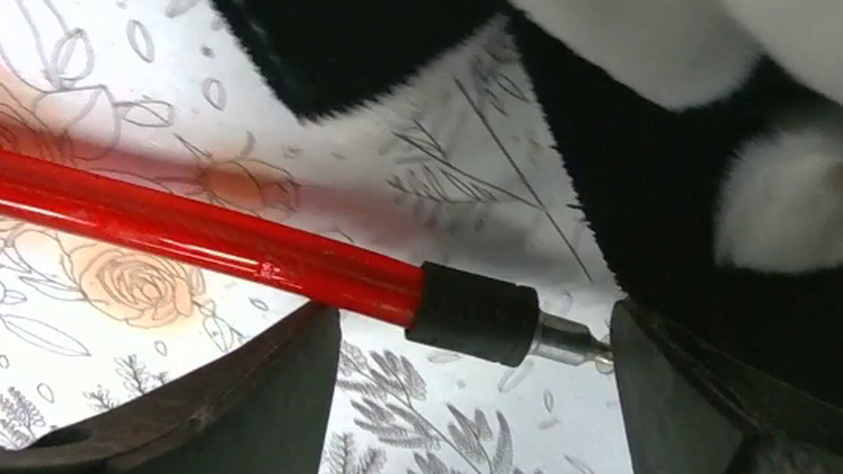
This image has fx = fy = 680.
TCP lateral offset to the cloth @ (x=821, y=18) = Right: 2.9 cm
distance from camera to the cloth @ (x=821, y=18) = 5.6 cm
